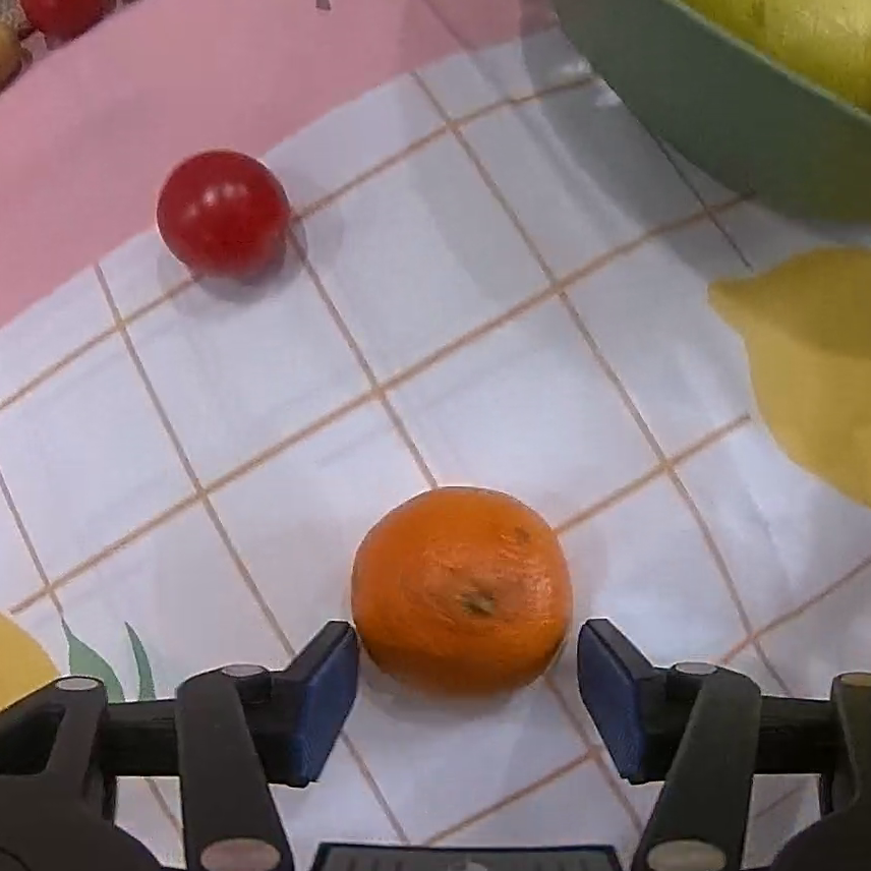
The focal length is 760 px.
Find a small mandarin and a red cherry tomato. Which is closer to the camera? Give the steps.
Small mandarin: pixel (463, 587), depth ≈ 13.3 cm
Red cherry tomato: pixel (224, 212), depth ≈ 15.8 cm
Compare the depths: 13.3 < 15.8
Closer to the camera: small mandarin
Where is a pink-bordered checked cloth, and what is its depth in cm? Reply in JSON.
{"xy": [463, 348], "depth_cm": 17.3}
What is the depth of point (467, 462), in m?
0.168
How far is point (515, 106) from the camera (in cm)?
18.3
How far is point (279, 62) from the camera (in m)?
0.187
